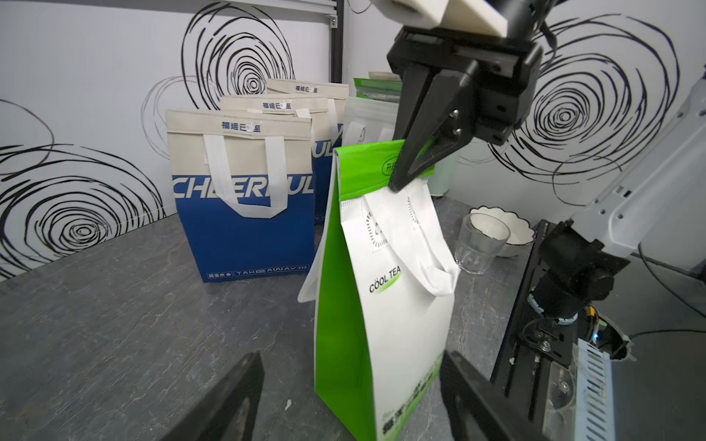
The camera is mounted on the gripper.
[request] does the camera sit more than 0.2 meters from the spot at pixel (206, 269)
[reply] yes
[request] Say the depth of the spot at pixel (482, 320). Report lengths in m. Tell me briefly.
[reply] That's 0.412 meters.
[request] camera to the spot at pixel (152, 242) distance pls
Report lengths in m. Tell me briefly.
[reply] The camera is 0.520 meters from the spot at pixel (152, 242).
[request] how far away is the spot at pixel (183, 18) from the camera in this shot
Report lengths in m. Tell me briefly.
[reply] Looks like 0.524 meters.
[request] Is the spot at pixel (531, 325) less than 0.9 meters away from where the picture was taken?
[reply] yes
